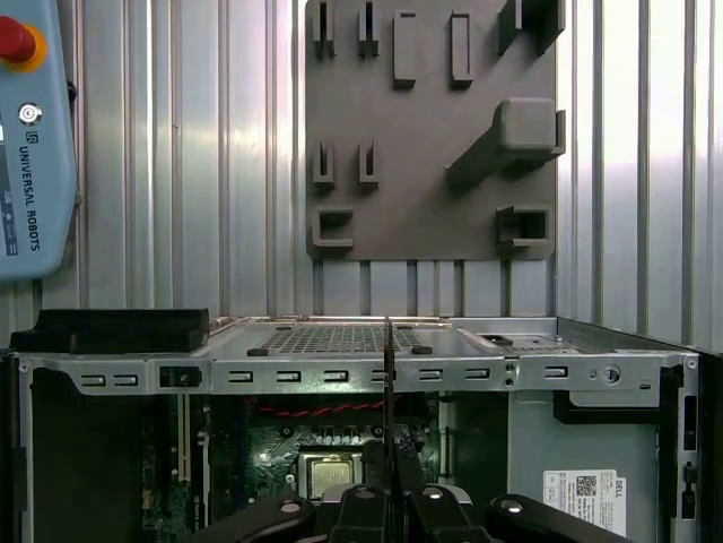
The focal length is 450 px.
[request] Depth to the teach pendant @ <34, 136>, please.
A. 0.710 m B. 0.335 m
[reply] B
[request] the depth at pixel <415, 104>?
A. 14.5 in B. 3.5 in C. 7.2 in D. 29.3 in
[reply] A
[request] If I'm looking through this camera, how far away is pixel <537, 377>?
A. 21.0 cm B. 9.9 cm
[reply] A
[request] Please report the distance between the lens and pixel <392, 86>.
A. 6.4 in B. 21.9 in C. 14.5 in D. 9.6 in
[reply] C
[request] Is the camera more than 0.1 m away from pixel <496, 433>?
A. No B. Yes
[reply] B
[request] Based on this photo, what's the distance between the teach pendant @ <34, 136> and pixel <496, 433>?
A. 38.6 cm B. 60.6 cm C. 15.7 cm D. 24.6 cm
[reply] A
